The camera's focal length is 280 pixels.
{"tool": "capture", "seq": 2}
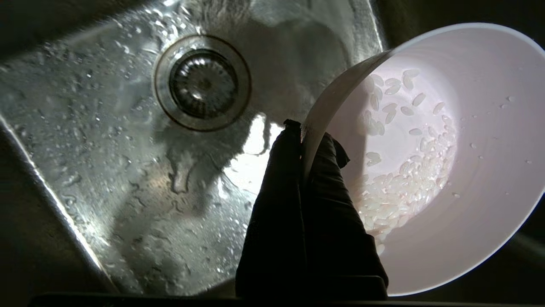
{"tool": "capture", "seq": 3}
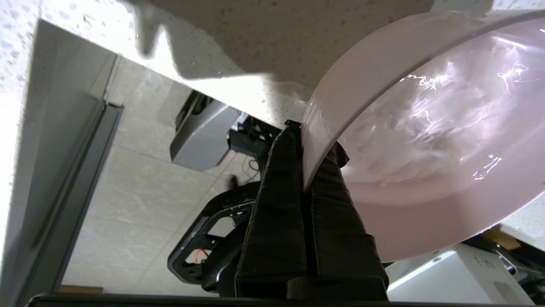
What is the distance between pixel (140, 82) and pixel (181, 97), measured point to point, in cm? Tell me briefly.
approx 16.4 cm
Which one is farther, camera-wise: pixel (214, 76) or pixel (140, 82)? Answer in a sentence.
My answer is pixel (140, 82).
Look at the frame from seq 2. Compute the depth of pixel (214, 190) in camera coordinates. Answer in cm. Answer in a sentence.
That's 37.0 cm.
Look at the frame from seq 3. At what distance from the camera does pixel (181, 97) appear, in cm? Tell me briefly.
Somewhere near 116.7 cm.
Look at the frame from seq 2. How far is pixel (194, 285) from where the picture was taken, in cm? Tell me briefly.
Depth: 40.4 cm.
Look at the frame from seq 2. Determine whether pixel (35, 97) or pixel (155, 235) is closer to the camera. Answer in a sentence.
I'd say pixel (35, 97).
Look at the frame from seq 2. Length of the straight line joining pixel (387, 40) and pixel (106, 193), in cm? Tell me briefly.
About 39.7 cm apart.
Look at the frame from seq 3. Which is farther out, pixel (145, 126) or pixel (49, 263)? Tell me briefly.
Probably pixel (145, 126).
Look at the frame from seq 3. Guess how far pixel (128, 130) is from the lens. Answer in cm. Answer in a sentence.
Its depth is about 123.5 cm.
